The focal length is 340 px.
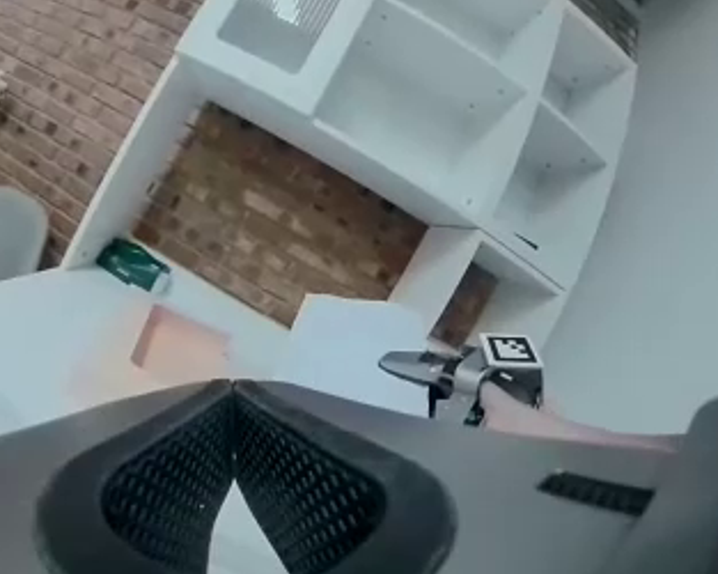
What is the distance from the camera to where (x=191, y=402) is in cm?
9.1

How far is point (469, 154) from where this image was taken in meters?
0.86

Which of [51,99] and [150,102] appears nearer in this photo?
[150,102]

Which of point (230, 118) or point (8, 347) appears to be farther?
point (230, 118)

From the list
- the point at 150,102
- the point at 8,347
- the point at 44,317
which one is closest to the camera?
the point at 8,347

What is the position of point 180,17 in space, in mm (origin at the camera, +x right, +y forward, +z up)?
(-467, 714, 782)

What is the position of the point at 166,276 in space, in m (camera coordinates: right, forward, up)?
(-0.460, 0.758, 0.012)

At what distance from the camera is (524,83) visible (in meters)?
0.72

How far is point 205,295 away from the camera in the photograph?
2.741ft

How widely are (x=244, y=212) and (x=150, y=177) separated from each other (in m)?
0.27

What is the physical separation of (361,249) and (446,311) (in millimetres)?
306

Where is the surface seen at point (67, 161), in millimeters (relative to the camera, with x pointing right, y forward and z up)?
(-822, 713, 342)

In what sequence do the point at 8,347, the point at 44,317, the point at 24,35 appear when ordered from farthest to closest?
the point at 24,35
the point at 44,317
the point at 8,347

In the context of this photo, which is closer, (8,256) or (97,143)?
(8,256)

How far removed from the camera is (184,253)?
0.87 meters

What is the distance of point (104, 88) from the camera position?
0.70 m

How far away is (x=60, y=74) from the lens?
0.64 metres

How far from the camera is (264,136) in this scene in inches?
33.87

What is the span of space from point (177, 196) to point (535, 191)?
3.373 ft

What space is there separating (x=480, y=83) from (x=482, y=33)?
301 mm

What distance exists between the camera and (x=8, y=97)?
0.60 metres

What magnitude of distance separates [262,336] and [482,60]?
0.83m

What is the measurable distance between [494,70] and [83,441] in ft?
2.90
